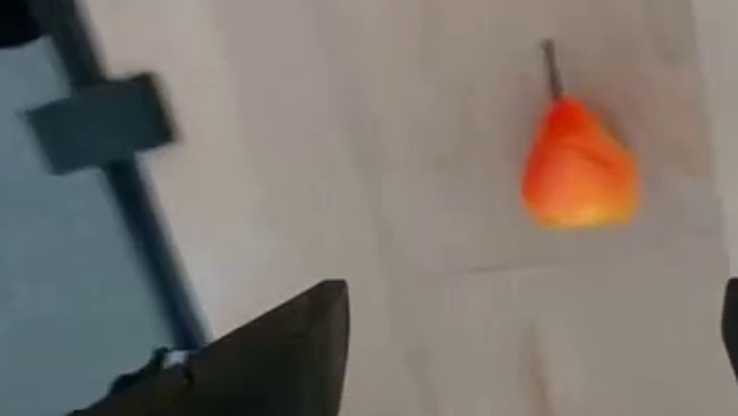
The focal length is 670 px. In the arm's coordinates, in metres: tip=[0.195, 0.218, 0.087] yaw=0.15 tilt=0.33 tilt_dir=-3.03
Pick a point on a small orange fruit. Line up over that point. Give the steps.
Small orange fruit: at (577, 171)
Going straight down, the gripper lands at: (591, 196)
Offset right in the image ≈ -0.004 m
Offset up in the image ≈ 0.006 m
Image right, in the arm's axes = (cos(yaw), sin(yaw)) = (cos(0.15), sin(0.15)) = (0.989, 0.149)
Image up, in the arm's axes = (-sin(yaw), cos(yaw)) = (-0.149, 0.989)
Move = offset right × image right + offset up × image up = -0.004 × (0.989, 0.149) + 0.006 × (-0.149, 0.989) = (-0.005, 0.005) m
New position = tip + move = (0.195, 0.218) + (-0.005, 0.005) = (0.190, 0.223) m
Length of the move = √((-0.005)² + 0.005²) = 0.007 m
Lined up to begin with (within 0.02 m)? 0.007 < 0.02, so yes
